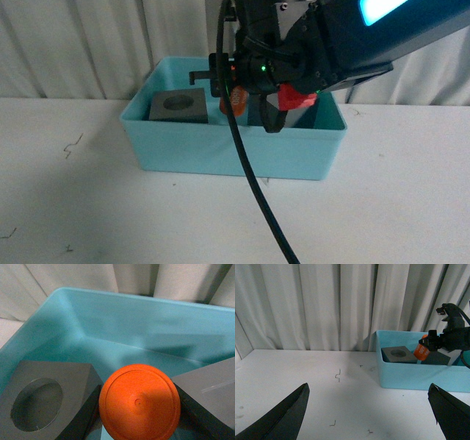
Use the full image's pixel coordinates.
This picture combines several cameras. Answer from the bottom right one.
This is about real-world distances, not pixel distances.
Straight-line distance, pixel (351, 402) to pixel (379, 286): 15.3 in.
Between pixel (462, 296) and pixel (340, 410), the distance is 22.8 in.
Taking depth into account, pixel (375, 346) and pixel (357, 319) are 5.7 in apart.
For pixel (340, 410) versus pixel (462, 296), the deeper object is pixel (462, 296).
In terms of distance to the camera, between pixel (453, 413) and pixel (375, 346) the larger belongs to pixel (375, 346).
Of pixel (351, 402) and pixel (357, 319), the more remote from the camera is pixel (357, 319).
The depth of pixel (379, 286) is 19.4 in.
